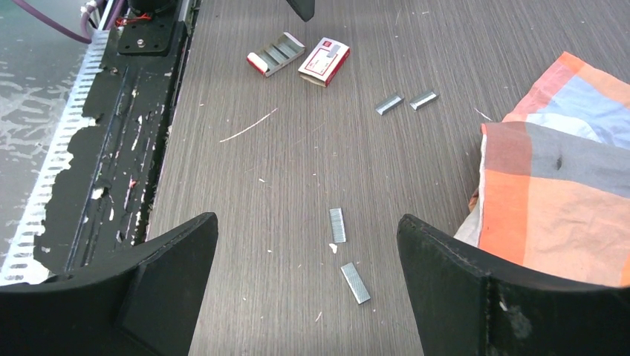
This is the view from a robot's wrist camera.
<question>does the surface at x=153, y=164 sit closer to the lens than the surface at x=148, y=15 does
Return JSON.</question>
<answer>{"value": true}</answer>
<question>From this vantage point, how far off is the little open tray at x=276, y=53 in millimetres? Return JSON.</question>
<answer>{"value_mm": 427}</answer>
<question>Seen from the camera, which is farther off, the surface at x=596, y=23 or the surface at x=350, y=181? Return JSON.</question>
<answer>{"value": "surface at x=596, y=23"}</answer>
